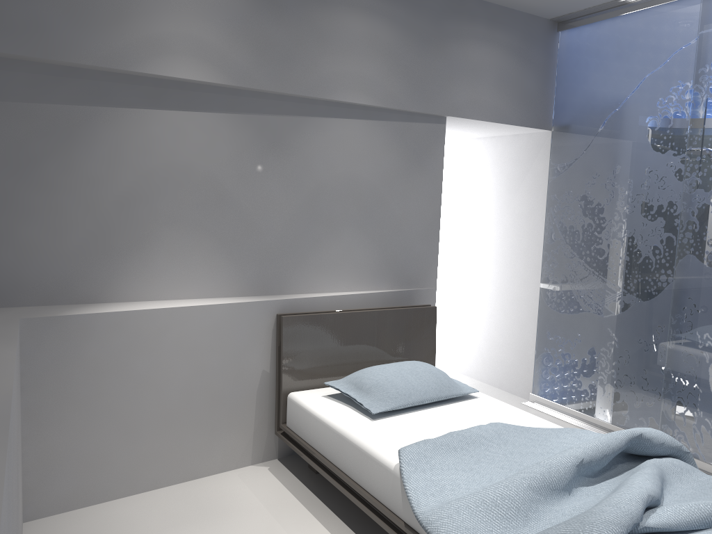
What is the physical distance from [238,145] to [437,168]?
1.33 metres

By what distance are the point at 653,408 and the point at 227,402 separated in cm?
254

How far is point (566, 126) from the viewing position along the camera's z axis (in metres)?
4.27

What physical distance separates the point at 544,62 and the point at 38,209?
11.0 feet

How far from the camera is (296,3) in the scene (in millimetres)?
3255

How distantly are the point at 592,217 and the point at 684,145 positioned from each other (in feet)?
2.42

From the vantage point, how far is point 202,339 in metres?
3.08

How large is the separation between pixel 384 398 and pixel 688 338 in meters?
1.86

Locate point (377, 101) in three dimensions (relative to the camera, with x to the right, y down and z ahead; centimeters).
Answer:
(13, -97, 360)

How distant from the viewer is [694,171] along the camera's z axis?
348cm

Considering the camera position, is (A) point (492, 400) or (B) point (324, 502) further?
(A) point (492, 400)

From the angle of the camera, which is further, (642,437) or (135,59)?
(135,59)

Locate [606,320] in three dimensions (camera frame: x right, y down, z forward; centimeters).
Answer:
(163, 35, 402)

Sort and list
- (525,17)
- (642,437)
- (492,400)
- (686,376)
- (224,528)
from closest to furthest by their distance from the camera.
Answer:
(642,437), (224,528), (492,400), (686,376), (525,17)

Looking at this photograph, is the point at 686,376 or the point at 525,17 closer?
the point at 686,376

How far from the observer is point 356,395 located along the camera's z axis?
10.0 feet

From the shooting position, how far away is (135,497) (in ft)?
9.63

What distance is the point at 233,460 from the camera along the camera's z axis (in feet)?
10.7

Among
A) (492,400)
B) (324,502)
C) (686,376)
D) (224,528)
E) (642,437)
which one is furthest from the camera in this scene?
(686,376)

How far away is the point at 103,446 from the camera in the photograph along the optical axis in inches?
112

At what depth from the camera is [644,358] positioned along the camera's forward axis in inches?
150

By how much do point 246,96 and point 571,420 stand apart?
9.88 ft

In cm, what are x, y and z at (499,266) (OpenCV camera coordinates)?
(114, 0, 489)
